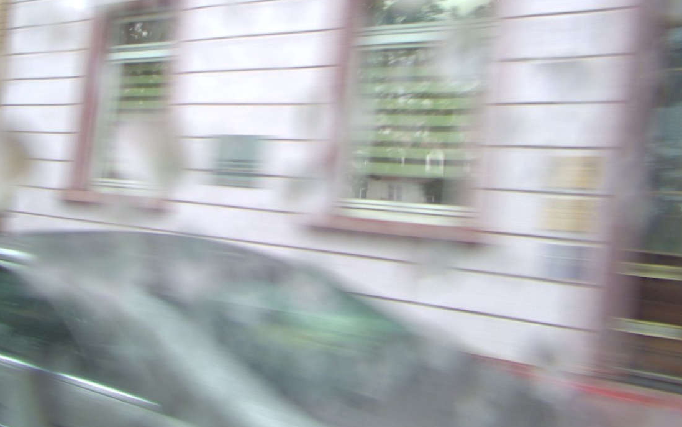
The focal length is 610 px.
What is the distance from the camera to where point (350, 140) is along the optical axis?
4962 mm

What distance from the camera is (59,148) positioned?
6084 mm

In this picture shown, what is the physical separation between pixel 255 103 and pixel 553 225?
247cm

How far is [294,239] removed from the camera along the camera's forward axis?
488cm

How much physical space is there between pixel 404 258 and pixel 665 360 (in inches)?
67.1

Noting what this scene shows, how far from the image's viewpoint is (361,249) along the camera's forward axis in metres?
4.67

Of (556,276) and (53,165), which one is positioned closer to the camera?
(556,276)

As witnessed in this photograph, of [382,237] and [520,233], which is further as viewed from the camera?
[382,237]

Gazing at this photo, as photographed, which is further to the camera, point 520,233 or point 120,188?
point 120,188

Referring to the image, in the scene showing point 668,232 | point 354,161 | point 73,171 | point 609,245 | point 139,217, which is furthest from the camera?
point 668,232

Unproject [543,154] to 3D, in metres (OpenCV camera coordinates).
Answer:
(1.31, -0.37, 4.26)

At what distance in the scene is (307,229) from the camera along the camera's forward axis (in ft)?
15.9

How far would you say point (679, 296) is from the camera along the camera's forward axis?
4.04 m

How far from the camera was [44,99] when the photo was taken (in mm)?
6264

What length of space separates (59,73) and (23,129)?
748 millimetres

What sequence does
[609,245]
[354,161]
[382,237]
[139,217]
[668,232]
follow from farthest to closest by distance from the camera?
[668,232] > [139,217] > [354,161] > [382,237] > [609,245]

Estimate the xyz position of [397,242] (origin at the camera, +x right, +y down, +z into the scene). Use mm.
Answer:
(397, 211, 4556)

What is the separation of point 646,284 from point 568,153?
92 centimetres

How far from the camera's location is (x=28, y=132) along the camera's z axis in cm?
629

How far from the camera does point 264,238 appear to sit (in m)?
5.01

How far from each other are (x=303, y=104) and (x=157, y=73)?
6.24 feet

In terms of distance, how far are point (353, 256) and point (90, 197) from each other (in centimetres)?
278

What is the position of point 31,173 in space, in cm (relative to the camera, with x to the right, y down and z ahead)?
(-331, -42, 621)
